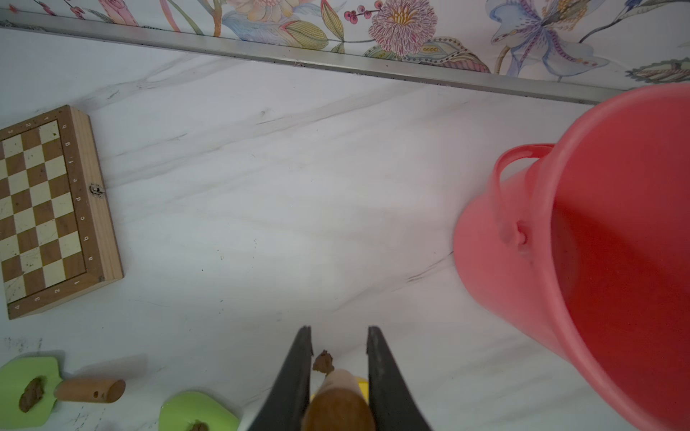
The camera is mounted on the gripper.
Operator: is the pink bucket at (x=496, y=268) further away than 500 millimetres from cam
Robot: nope
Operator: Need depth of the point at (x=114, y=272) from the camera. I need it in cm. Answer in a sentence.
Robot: From the viewpoint of this photo, the point at (x=114, y=272) is 31.2 centimetres away.
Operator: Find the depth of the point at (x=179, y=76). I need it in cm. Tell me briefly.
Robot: The point at (x=179, y=76) is at a depth of 36.9 centimetres.
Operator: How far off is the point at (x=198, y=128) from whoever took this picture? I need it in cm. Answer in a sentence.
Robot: From where the picture was taken, the point at (x=198, y=128) is about 35.5 centimetres away.
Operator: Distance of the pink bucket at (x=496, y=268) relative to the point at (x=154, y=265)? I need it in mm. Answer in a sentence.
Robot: The actual distance between the point at (x=154, y=265) and the pink bucket at (x=496, y=268) is close to 409 millimetres.
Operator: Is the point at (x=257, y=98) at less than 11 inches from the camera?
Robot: nope
